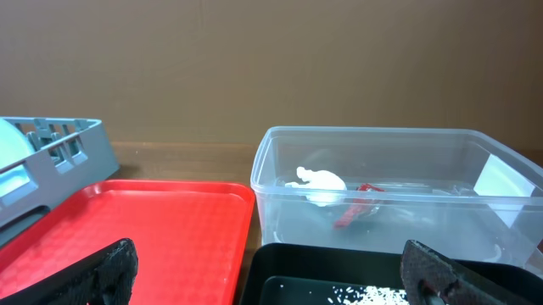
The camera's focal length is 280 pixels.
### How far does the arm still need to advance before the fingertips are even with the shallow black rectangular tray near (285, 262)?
It's 15.0 centimetres.

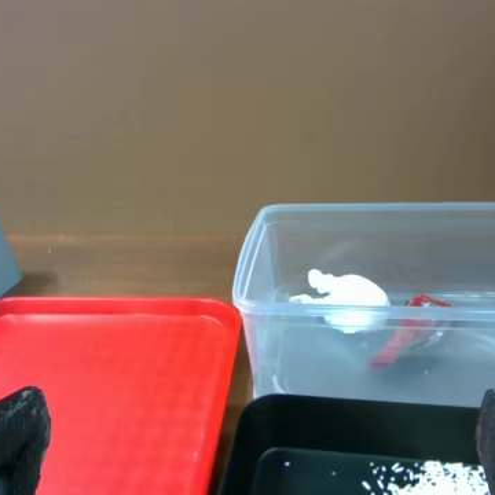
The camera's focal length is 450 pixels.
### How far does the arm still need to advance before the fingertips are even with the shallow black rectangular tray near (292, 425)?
It's 15.0 centimetres.

